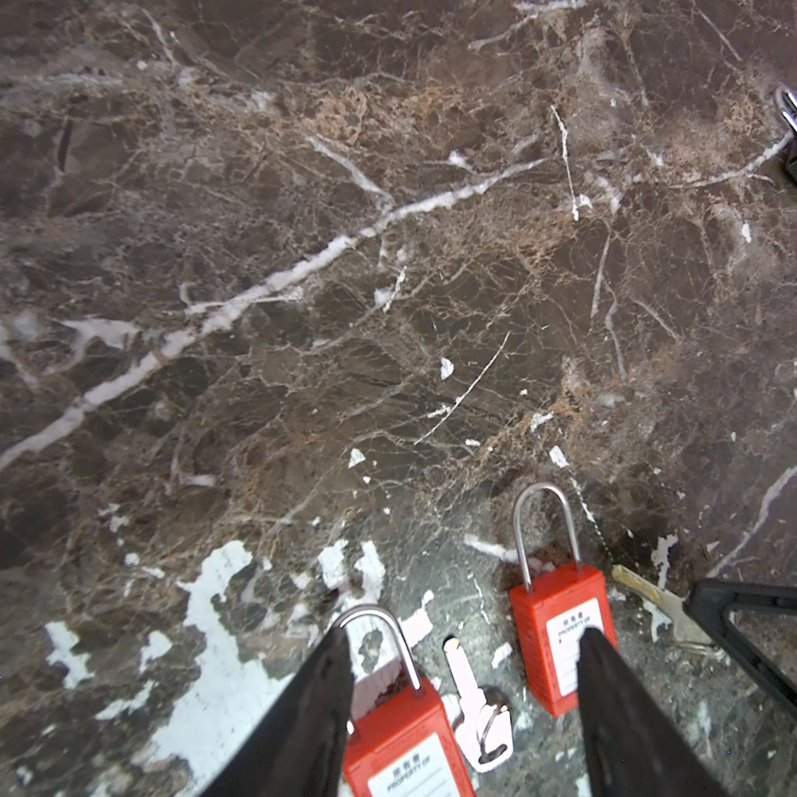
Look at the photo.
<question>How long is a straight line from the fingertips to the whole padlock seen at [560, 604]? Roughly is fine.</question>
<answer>My estimate: 11 cm.</answer>
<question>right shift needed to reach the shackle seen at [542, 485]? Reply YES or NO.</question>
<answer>YES</answer>
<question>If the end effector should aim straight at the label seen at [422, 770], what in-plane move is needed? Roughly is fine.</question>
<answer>Adjust 1 cm to the left and 10 cm down.</answer>
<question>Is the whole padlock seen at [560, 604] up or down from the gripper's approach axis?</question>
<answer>To aim directly at the whole padlock seen at [560, 604], the end effector must shift, in its own frame, down.</answer>
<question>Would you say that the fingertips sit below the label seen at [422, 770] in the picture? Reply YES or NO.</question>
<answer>NO.</answer>
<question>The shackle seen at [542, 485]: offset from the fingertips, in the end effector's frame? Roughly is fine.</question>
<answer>The fingertips will meet the shackle seen at [542, 485] after a gripper-frame move of 4 cm to the right, 4 cm down and 11 cm forward.</answer>
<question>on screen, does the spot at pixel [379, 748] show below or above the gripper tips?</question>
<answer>The spot at pixel [379, 748] appears below the gripper tips in the 2D image.</answer>
